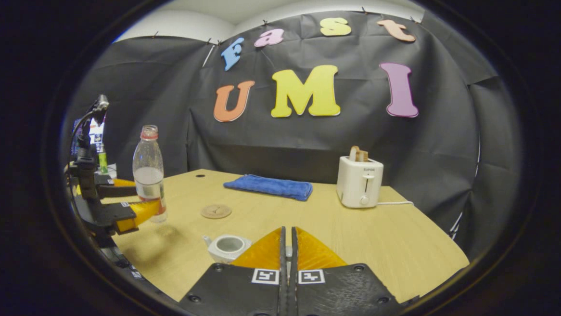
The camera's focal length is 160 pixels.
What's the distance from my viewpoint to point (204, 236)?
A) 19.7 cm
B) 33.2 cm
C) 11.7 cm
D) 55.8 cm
A)

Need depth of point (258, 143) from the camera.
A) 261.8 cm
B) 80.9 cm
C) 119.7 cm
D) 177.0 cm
B)

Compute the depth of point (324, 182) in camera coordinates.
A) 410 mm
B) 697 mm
B)

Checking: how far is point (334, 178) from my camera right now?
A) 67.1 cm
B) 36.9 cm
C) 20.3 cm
A)

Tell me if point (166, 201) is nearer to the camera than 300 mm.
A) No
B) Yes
A)

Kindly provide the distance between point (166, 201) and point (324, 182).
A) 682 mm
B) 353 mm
A)

